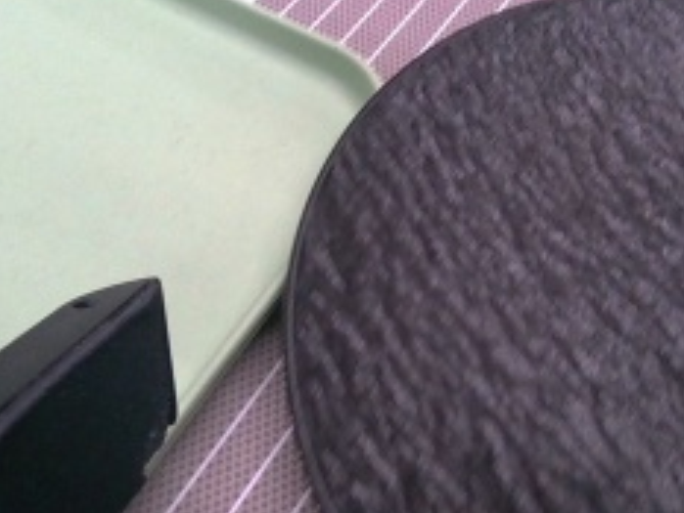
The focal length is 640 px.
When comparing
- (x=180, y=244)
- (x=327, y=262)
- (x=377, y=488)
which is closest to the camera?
(x=377, y=488)

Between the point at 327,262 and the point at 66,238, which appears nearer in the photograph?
the point at 327,262

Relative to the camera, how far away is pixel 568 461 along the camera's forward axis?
0.140 meters

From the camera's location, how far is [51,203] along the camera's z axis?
200 millimetres

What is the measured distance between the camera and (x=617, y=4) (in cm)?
18.7

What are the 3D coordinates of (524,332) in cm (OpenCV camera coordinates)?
(4.6, 1.9, 15.5)

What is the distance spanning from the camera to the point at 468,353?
0.500 feet

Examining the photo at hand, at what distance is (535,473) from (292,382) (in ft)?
0.191

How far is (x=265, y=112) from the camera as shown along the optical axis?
0.678ft

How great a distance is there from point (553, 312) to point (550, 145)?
0.166 ft

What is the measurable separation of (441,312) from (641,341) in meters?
0.051

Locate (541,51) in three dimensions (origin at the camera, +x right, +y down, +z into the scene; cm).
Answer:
(6.0, -6.2, 18.6)

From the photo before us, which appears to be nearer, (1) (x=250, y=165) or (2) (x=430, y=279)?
(2) (x=430, y=279)

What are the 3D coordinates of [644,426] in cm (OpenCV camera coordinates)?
(7.2, 4.1, 14.3)

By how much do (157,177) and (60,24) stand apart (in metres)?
0.076

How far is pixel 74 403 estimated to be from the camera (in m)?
0.073

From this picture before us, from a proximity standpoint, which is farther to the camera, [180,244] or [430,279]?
[180,244]

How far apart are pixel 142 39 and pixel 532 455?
0.600 ft

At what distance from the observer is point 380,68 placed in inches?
8.39

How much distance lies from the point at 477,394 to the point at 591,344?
0.033 m

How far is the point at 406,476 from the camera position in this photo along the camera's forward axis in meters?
0.137

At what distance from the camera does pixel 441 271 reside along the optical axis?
0.162 metres

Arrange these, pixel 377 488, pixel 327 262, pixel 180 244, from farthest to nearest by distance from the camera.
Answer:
1. pixel 180 244
2. pixel 327 262
3. pixel 377 488
